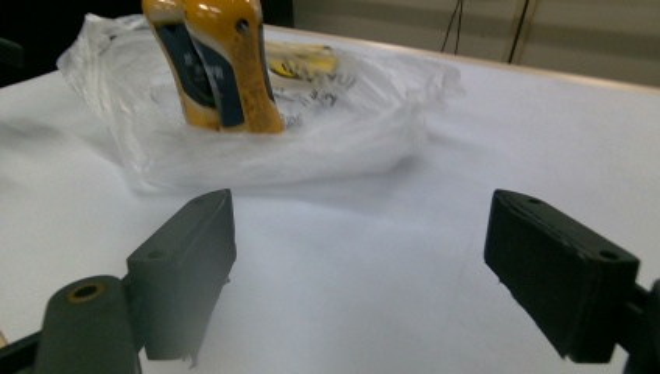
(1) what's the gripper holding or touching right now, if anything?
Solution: Nothing, the fingers are open with only empty table between them.
(2) How far does the bag at pixel 351,133 lie from the point of view of this shot in cm?
Solution: 33.3 cm
(3) which of point 592,17 and the point at pixel 214,66 does the camera see from farther away
Solution: point 592,17
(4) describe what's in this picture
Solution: Two dark gripper fingers are open over a white table, with a yellow-orange and dark item resting on a clear plastic bag behind them.
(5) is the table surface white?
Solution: Yes, the tabletop is white.
